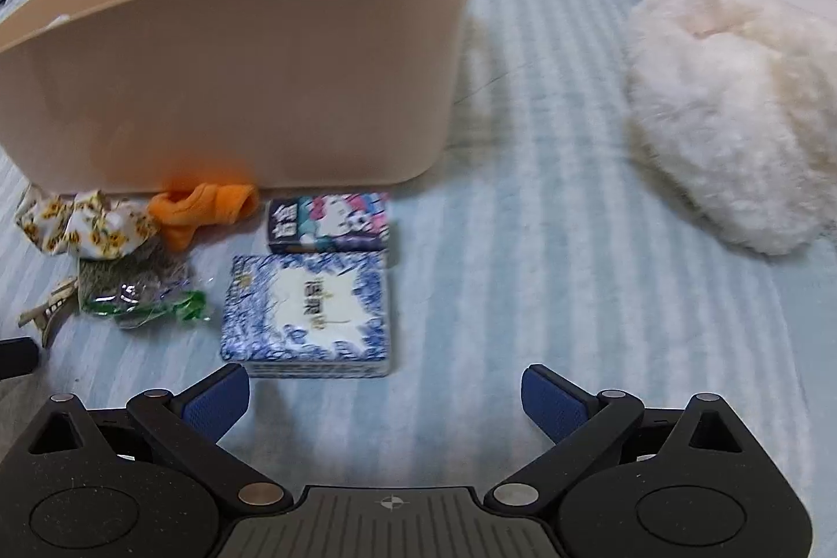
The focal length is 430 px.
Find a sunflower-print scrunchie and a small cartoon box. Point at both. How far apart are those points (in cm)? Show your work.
Sunflower-print scrunchie: pixel (84, 223), depth: about 14.1 cm
Small cartoon box: pixel (330, 221), depth: about 17.7 cm
Difference in the image plane: about 9.8 cm
Depth difference = 17.7 - 14.1 = 3.6 cm
Distance = sqrt(difference in the image plane^2 + depth difference^2) = sqrt(9.8^2 + 3.6^2) = 10.4 cm
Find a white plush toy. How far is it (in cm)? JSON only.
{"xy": [741, 106], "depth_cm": 14.8}
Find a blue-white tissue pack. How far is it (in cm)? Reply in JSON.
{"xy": [310, 314], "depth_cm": 15.8}
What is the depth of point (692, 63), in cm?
15.4
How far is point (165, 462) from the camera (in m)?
0.069
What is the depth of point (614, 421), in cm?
7.7
